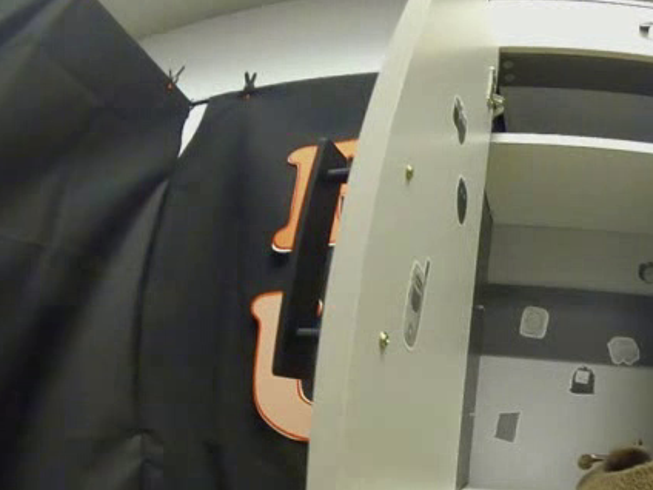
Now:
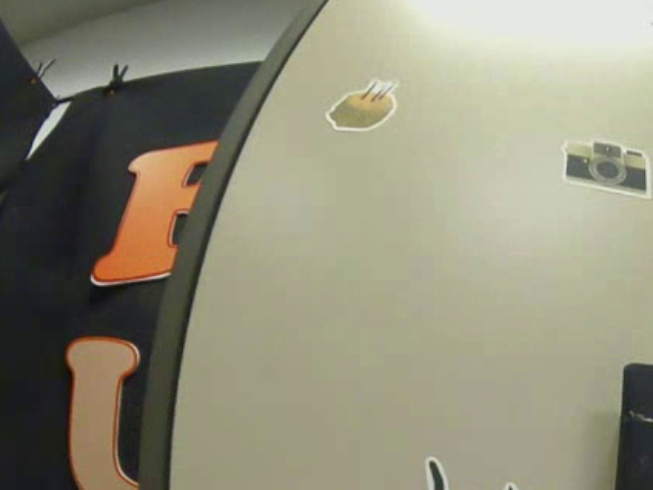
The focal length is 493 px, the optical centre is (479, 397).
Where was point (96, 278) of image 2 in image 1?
[276, 245]
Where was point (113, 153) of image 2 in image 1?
[265, 147]
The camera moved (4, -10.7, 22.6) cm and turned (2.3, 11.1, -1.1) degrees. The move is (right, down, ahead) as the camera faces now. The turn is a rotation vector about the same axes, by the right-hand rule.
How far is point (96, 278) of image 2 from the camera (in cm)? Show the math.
Same point in image 1: (276, 245)
Lens distortion: too large to triangulate
Depth by eye: about 63.0 cm
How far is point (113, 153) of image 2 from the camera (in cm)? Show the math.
Same point in image 1: (265, 147)
Lens distortion: too large to triangulate
Depth by eye: about 64.4 cm
